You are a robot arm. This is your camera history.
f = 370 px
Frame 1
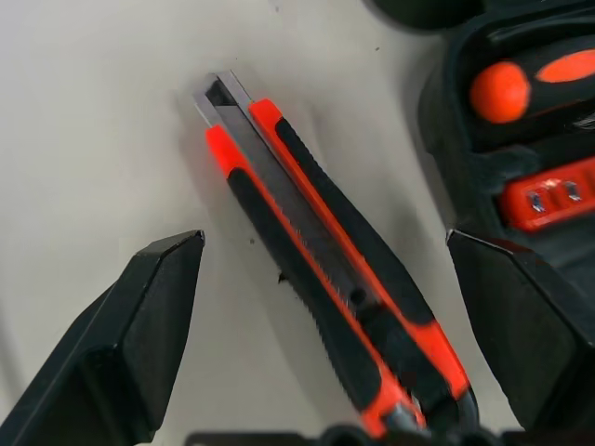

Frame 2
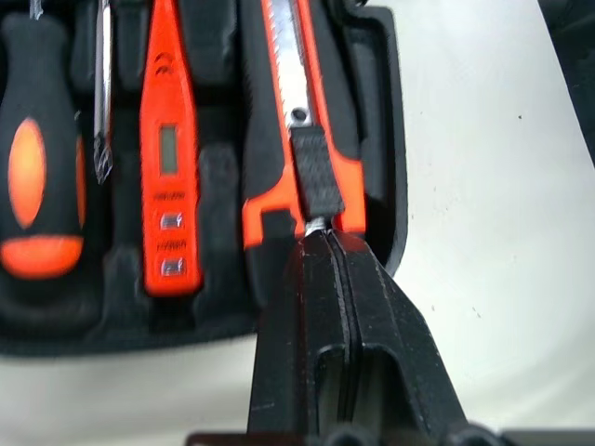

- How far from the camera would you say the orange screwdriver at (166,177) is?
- 109 millimetres
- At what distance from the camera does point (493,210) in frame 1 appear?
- 116 millimetres
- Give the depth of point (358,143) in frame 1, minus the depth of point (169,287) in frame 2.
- 27 millimetres
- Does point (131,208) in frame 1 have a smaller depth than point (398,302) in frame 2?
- No
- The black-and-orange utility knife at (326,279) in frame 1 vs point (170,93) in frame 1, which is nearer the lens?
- The black-and-orange utility knife at (326,279) in frame 1
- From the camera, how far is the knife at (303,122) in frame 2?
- 112 millimetres
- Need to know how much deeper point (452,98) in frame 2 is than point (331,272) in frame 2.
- 72 millimetres
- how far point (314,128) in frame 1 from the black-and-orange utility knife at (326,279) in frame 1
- 55 millimetres
